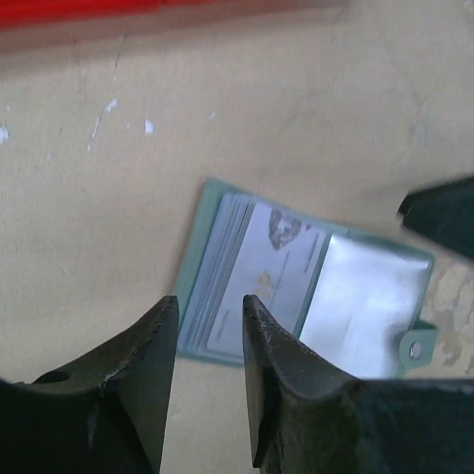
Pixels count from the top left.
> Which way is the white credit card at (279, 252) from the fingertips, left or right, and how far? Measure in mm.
37 millimetres to the right.
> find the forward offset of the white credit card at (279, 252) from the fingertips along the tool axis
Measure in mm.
64 millimetres.
